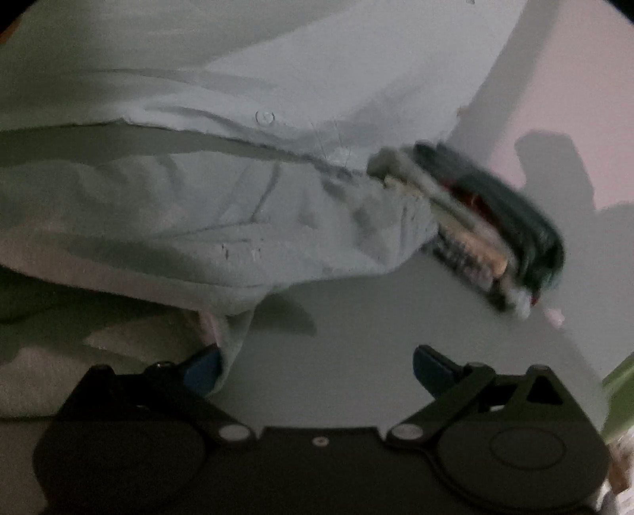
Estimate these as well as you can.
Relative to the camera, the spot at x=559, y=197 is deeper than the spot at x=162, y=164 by 198 millimeters.
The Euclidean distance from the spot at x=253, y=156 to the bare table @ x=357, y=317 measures 283 millimeters.
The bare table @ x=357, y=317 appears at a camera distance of 229 millimeters.
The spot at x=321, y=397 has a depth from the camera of 162 millimeters.
